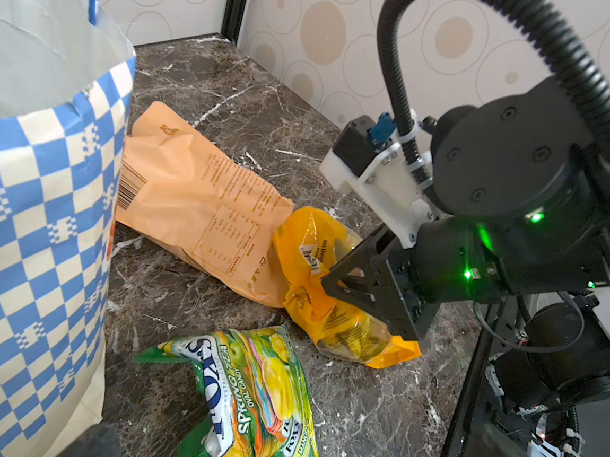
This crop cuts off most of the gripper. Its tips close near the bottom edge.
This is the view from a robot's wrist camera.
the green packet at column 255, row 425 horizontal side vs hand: left
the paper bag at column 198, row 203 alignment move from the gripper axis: left 10.1 cm, down 5.7 cm
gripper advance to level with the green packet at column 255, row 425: 11.7 cm
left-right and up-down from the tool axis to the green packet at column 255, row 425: left 2.5 cm, down 14.4 cm
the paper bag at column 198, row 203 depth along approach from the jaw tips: 32.0 cm
